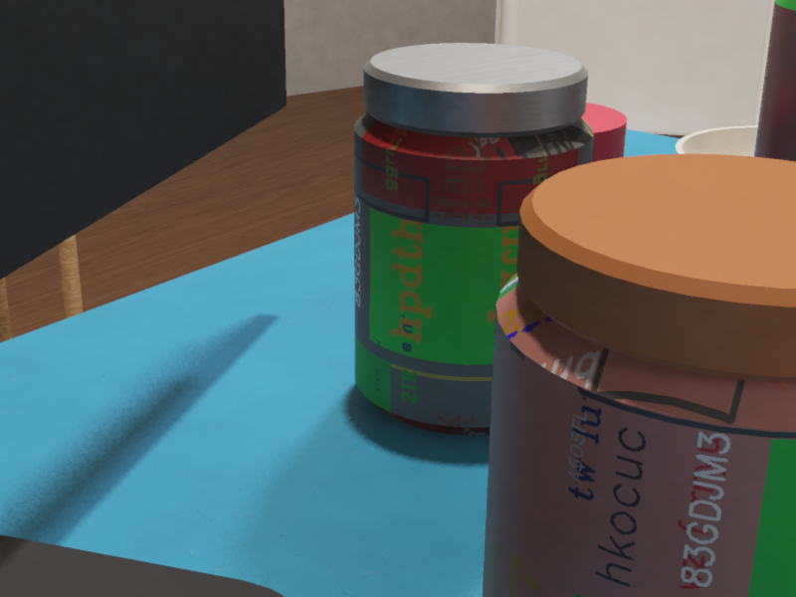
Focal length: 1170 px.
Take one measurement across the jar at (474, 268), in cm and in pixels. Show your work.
Actual size ≈ 12.2 cm
Edge pixels: (474, 43), (474, 434)
Size in the image = 434 - 43 = 391 px
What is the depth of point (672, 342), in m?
0.173
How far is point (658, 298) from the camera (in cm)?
17.2
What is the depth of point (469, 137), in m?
0.325
